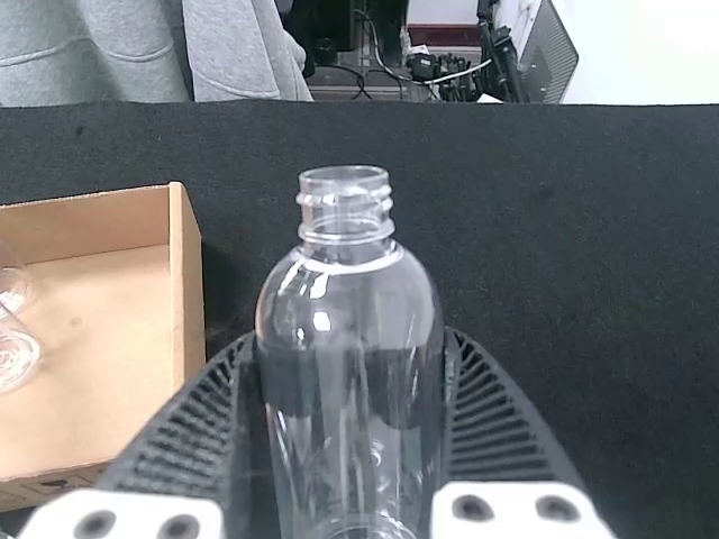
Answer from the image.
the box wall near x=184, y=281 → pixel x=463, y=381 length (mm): 190
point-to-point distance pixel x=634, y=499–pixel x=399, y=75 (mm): 1294
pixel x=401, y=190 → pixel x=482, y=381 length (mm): 262
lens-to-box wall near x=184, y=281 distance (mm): 262
